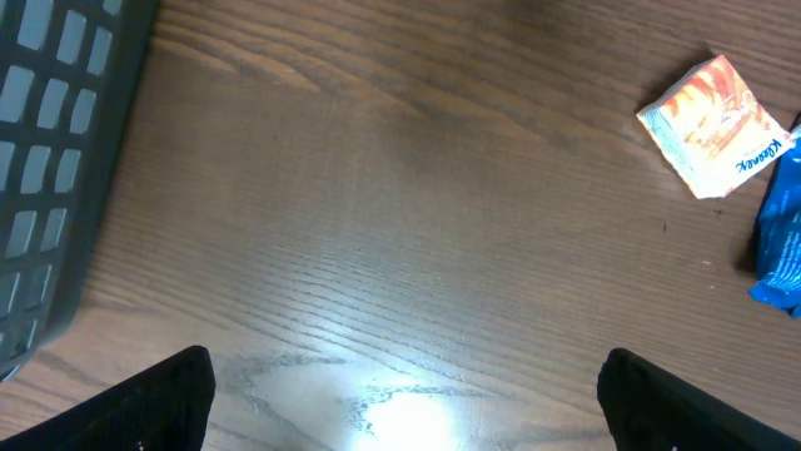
**Question:** from the fingertips, is the small orange packet at pixel column 719, row 137 under 11 centimetres away
**Answer:** No.

**Question:** Tell me which way, left or right, the TCP should go for the blue packet at pixel column 777, row 290.
**Answer:** right

**Question:** What's the z-distance of the blue packet at pixel column 777, row 290 from the camera, in centimetres?
**Answer:** 27.6

